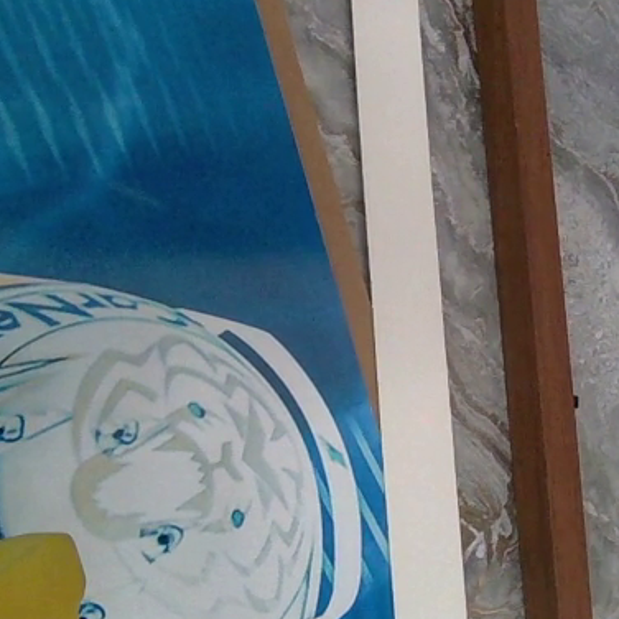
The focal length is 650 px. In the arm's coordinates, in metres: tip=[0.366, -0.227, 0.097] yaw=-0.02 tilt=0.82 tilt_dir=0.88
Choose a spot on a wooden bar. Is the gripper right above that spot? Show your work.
Wooden bar: at (549, 491)
Spot straight below the gripper: (222, 517)
Offset right in the picture ≈ 0.102 m
Offset up in the picture ≈ 0.002 m
Picture right, in the arm's axes = (cos(yaw), sin(yaw)) = (cos(-0.02), sin(-0.02)) = (1.000, -0.020)
Picture up, in the arm's axes = (-sin(yaw), cos(yaw)) = (0.020, 1.000)
Move = offset right · picture right + offset up · picture up = 0.102 · (1.000, -0.020) + 0.002 · (0.020, 1.000) = (0.102, 0.000) m
Target = tip + move = (0.366, -0.227) + (0.102, 0.000) = (0.468, -0.227) m
Length of the move = √(0.102² + 0.000²) = 0.102 m
Lined up (within 0.02 m)? 0.102 ≥ 0.02, so no
